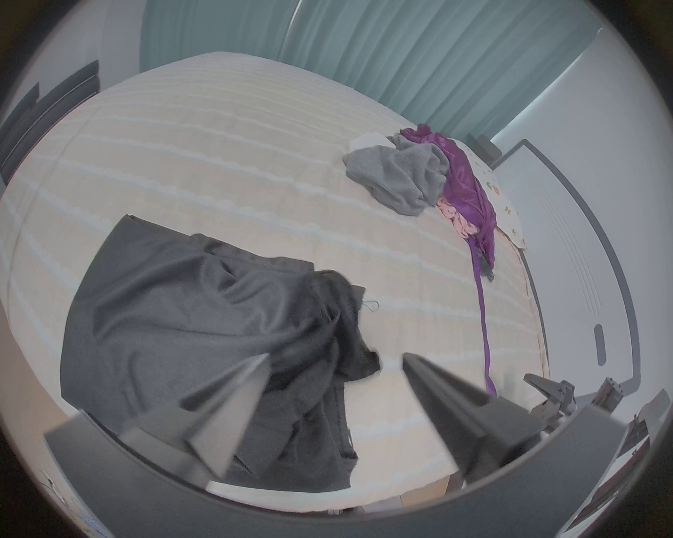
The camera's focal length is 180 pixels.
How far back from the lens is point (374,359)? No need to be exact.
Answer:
180 mm.
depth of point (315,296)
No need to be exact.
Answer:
177 mm.
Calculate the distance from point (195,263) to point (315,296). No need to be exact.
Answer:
117 mm.
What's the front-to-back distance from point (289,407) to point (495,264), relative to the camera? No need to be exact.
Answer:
319 mm.
